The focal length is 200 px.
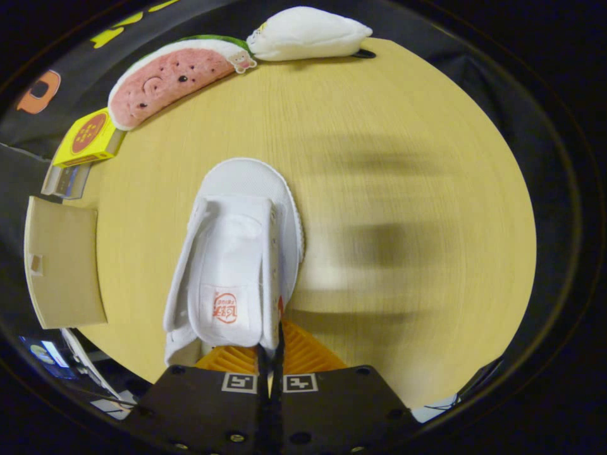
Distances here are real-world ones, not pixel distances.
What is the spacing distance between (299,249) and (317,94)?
0.216 meters

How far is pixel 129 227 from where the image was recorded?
216 millimetres

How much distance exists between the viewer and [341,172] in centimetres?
18.0

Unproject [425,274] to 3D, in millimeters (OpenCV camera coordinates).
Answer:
(109, 46, 152)

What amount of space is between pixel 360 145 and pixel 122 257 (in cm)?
35.8

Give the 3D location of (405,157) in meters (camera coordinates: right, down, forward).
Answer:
(0.103, -0.079, 0.172)

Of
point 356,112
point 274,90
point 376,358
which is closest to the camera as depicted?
point 376,358

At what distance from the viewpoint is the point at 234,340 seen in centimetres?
9.6

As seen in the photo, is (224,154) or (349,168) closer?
(349,168)

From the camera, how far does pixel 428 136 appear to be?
0.171 meters

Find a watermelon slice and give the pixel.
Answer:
(171, 79)

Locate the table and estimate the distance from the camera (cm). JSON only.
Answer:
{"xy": [404, 158], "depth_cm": 17.2}

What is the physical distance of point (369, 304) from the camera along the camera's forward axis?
15.4 centimetres

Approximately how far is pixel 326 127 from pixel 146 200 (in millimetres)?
255

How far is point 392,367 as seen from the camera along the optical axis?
0.135 meters

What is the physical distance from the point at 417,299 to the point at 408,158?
15.0 centimetres

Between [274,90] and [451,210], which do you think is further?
[274,90]

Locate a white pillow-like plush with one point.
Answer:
(306, 32)

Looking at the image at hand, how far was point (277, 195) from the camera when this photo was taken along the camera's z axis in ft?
0.568

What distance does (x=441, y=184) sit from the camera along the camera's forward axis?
6.38 inches

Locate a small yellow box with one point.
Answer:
(88, 136)
